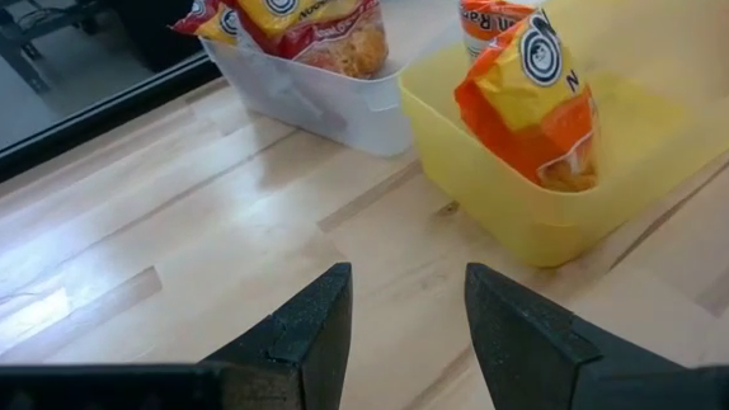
**Which object, the spot at (464, 205) or the spot at (297, 348), has more distance to the camera? Answer in a sentence.**
That's the spot at (464, 205).

**How far into the scene is the yellow tray @ (622, 128), counting from the camera? Tell me briefly.**
About 26.4 cm.

**Less than 200 cm from the camera: is that where the spot at (50, 37) is?**
No.

**What's the range from the camera to the spot at (210, 128)? Tell me briefly.**
34.8 cm.

**How far off is the spot at (85, 19) from whoever took this picture? Answer in a sentence.**
It's 261.3 cm away.

**What is the depth value of the spot at (321, 111)? Tell me briefly.**
28.5 cm or so.

